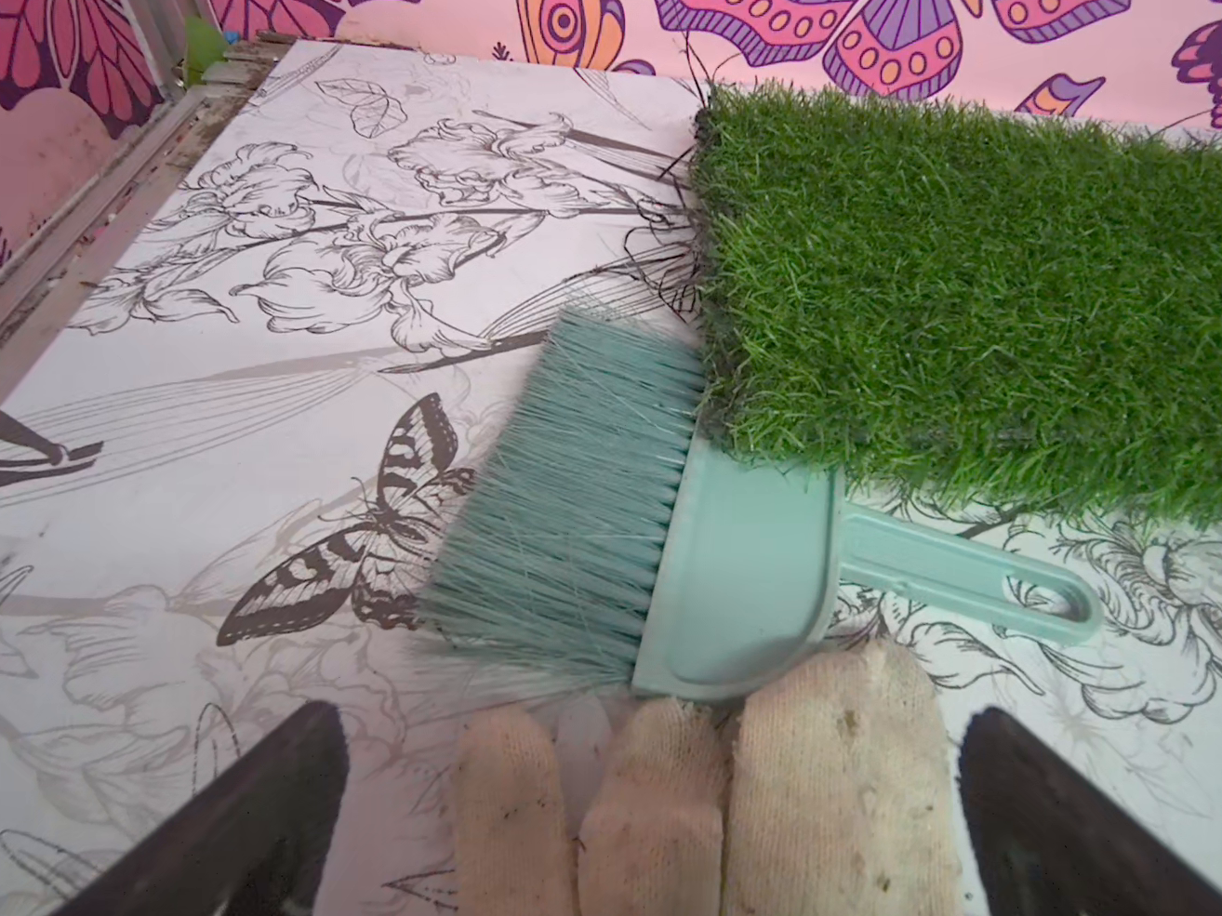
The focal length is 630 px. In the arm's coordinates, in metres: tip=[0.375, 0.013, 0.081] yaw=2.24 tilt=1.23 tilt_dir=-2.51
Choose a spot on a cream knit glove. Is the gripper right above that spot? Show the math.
Cream knit glove: at (651, 832)
Spot straight below the gripper: (633, 821)
Offset right in the image ≈ 0.004 m
Offset up in the image ≈ -0.002 m
Image right, in the arm's axes = (cos(yaw), sin(yaw)) = (cos(2.24), sin(2.24)) = (-0.620, 0.784)
Image up, in the arm's axes = (-sin(yaw), cos(yaw)) = (-0.784, -0.620)
Move = offset right × image right + offset up × image up = 0.004 × (-0.620, 0.784) + (-0.002) × (-0.784, -0.620) = (-0.001, 0.004) m
New position = tip + move = (0.375, 0.013) + (-0.001, 0.004) = (0.374, 0.017) m
Distance to move = √((-0.001)² + 0.004²) = 0.004 m
Lined up (within 0.02 m)? 0.004 < 0.02, so yes
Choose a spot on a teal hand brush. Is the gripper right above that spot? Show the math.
Teal hand brush: at (644, 562)
Spot straight below the gripper: (633, 821)
Offset right in the image ≈ 0.003 m
Offset up in the image ≈ 0.063 m
Image right, in the arm's axes = (cos(yaw), sin(yaw)) = (cos(2.24), sin(2.24)) = (-0.620, 0.784)
Image up, in the arm's axes = (-sin(yaw), cos(yaw)) = (-0.784, -0.620)
Move = offset right × image right + offset up × image up = 0.003 × (-0.620, 0.784) + 0.063 × (-0.784, -0.620) = (-0.051, -0.037) m
New position = tip + move = (0.375, 0.013) + (-0.051, -0.037) = (0.324, -0.024) m
Distance to move = √((-0.051)² + (-0.037)²) = 0.063 m
Lined up (within 0.02 m)? 0.063 ≥ 0.02, so no
